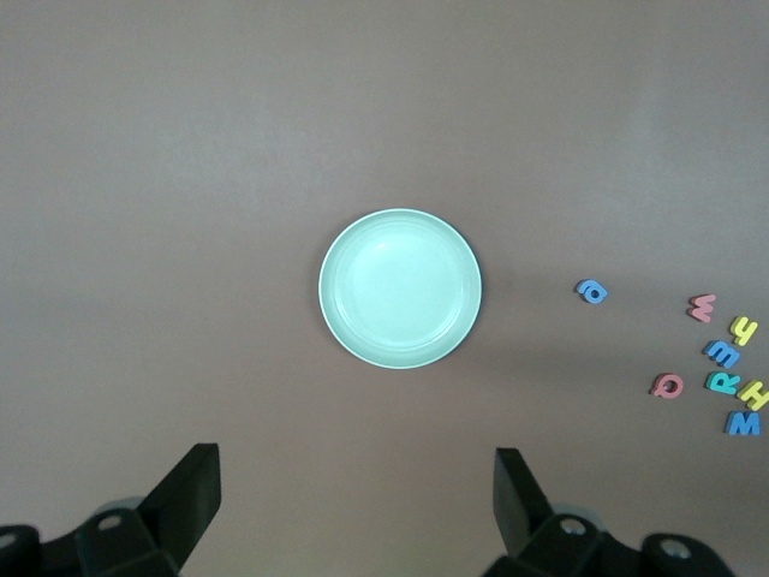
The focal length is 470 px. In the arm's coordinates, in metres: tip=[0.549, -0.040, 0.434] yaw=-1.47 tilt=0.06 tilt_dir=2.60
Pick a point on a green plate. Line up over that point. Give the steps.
Green plate: pixel (399, 290)
Going straight down, the gripper lands at: (392, 296)
Gap right in the image ≈ 0.010 m
Gap up in the image ≈ 0.008 m
Image right, in the arm's axes = (cos(yaw), sin(yaw)) = (cos(-1.47), sin(-1.47)) = (0.101, -0.995)
Image up, in the arm's axes = (-sin(yaw), cos(yaw)) = (0.995, 0.101)
Move = gap right × image right + gap up × image up = 0.010 × (0.101, -0.995) + 0.008 × (0.995, 0.101) = (0.009, -0.009) m
Target = tip + move = (0.549, -0.040) + (0.009, -0.009) = (0.558, -0.049) m
Length of the move = √(0.009² + (-0.009)²) = 0.013 m
Lined up to begin with (within 0.02 m)? 0.013 < 0.02, so yes
